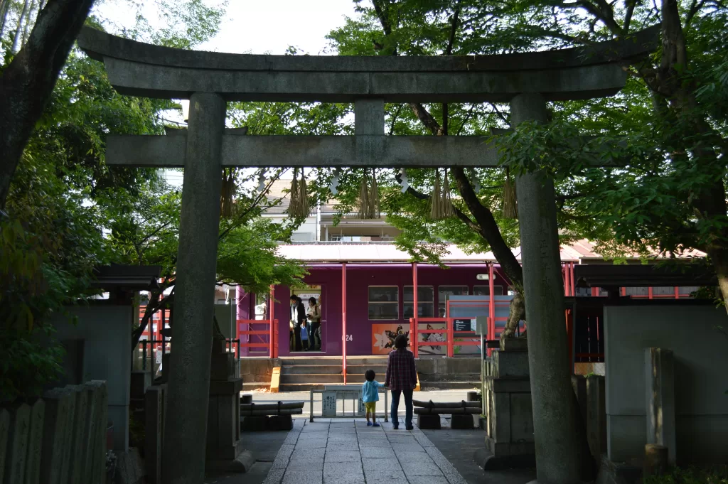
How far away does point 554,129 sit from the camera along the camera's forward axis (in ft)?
23.0

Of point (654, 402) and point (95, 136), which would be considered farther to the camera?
point (95, 136)

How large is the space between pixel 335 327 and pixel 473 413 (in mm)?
11373

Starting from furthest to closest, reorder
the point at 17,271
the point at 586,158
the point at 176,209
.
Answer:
the point at 176,209
the point at 586,158
the point at 17,271

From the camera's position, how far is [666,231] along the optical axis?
719 centimetres

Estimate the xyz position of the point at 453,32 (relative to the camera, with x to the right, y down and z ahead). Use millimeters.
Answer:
(1236, -2906, 10359)

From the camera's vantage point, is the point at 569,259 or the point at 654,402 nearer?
the point at 654,402

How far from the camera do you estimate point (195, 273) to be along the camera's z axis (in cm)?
794

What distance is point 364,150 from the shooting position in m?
8.18

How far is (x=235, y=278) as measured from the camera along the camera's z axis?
543 inches

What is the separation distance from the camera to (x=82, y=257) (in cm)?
787

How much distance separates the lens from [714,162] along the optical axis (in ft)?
21.2

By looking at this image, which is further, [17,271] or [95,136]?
[95,136]

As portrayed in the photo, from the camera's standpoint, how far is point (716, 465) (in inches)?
307

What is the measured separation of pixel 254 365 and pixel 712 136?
18767 mm

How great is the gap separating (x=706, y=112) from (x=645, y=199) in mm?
1275

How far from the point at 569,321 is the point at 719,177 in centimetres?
387

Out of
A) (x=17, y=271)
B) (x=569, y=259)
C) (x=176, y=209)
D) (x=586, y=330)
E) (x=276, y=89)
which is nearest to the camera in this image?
(x=17, y=271)

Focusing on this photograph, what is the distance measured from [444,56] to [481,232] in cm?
384

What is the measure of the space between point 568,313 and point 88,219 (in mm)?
6296

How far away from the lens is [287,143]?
8.18 meters

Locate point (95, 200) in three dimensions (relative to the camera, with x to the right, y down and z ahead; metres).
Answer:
(-4.26, -0.65, 11.86)

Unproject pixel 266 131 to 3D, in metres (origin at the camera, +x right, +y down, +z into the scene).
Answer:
(-1.68, -1.90, 12.91)
